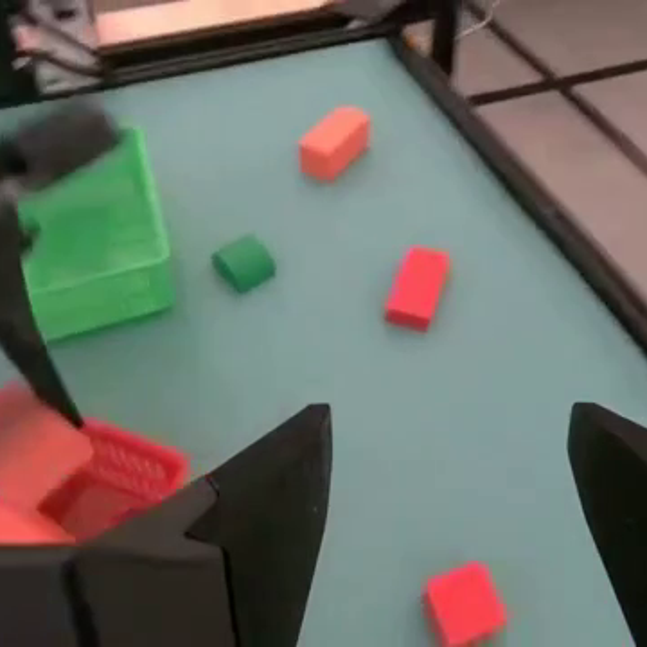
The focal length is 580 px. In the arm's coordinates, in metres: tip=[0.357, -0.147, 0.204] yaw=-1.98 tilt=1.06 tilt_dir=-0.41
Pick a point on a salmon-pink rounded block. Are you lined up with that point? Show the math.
Salmon-pink rounded block: at (333, 142)
Where the gripper would land if lowered straight down: below the image
Gap right in the image ≈ -0.058 m
Gap up in the image ≈ 0.345 m
Image right, in the arm's axes = (cos(yaw), sin(yaw)) = (cos(-1.98), sin(-1.98)) = (-0.398, -0.917)
Image up, in the arm's axes = (-sin(yaw), cos(yaw)) = (0.917, -0.398)
Move = gap right × image right + gap up × image up = -0.058 × (-0.398, -0.917) + 0.345 × (0.917, -0.398) = (0.339, -0.084) m
Goal = tip + move = (0.357, -0.147) + (0.339, -0.084) = (0.696, -0.231) m
Distance to move = √(0.339² + (-0.084)²) = 0.349 m
Lined up (within 0.02 m)? 0.349 ≥ 0.02, so no
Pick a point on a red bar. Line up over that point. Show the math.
Red bar: at (414, 299)
Where the gripper would land if lowered straight down: below the image
Gap right in the image ≈ 0.003 m
Gap up in the image ≈ 0.200 m
Image right, in the arm's axes = (cos(yaw), sin(yaw)) = (cos(-1.98), sin(-1.98)) = (-0.398, -0.917)
Image up, in the arm's axes = (-sin(yaw), cos(yaw)) = (0.917, -0.398)
Move = gap right × image right + gap up × image up = 0.003 × (-0.398, -0.917) + 0.200 × (0.917, -0.398) = (0.182, -0.082) m
Goal = tip + move = (0.357, -0.147) + (0.182, -0.082) = (0.539, -0.229) m
Distance to move = √(0.182² + (-0.082)²) = 0.200 m
Lined up before moving (within 0.02 m)? 0.200 ≥ 0.02, so no
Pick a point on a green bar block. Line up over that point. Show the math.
Green bar block: at (241, 259)
Where the gripper would land if lowered straight down: below the image
Gap right in the image ≈ -0.113 m
Gap up in the image ≈ 0.230 m
Image right, in the arm's axes = (cos(yaw), sin(yaw)) = (cos(-1.98), sin(-1.98)) = (-0.398, -0.917)
Image up, in the arm's axes = (-sin(yaw), cos(yaw)) = (0.917, -0.398)
Move = gap right × image right + gap up × image up = -0.113 × (-0.398, -0.917) + 0.230 × (0.917, -0.398) = (0.256, 0.012) m
Goal = tip + move = (0.357, -0.147) + (0.256, 0.012) = (0.613, -0.135) m
Distance to move = √(0.256² + 0.012²) = 0.256 m
Lined up before moving (within 0.02 m)? 0.256 ≥ 0.02, so no
